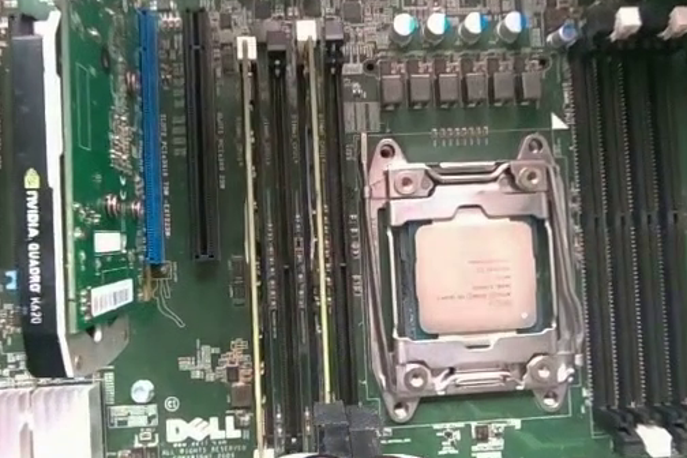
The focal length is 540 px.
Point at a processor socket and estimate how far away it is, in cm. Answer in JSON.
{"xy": [476, 276], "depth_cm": 19.3}
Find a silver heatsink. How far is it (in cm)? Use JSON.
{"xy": [29, 446], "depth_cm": 18.2}
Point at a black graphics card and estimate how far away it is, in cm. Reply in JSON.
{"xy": [38, 201], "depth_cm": 12.6}
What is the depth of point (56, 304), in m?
0.126
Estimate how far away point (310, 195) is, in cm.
19.6
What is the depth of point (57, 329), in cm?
12.6
